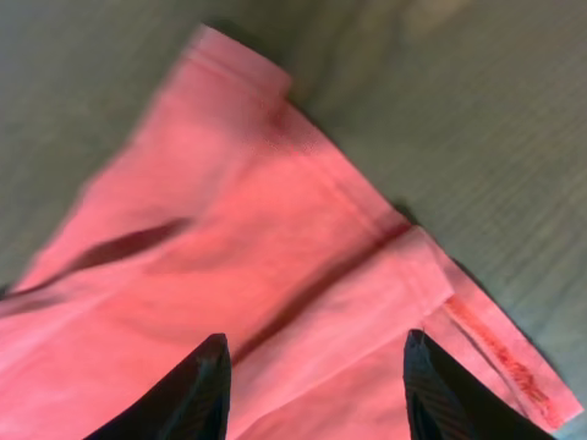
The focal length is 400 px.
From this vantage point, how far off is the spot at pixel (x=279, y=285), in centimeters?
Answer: Somewhere near 21.6 centimeters.
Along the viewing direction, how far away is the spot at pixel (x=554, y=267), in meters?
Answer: The spot at pixel (x=554, y=267) sits about 0.197 meters away.
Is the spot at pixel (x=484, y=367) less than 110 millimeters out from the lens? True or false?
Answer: False
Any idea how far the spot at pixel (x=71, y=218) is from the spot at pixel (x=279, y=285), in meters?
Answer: My estimate is 0.123 meters.
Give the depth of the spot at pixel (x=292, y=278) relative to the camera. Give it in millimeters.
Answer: Its depth is about 215 millimeters.
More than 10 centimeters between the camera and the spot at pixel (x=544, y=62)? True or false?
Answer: True
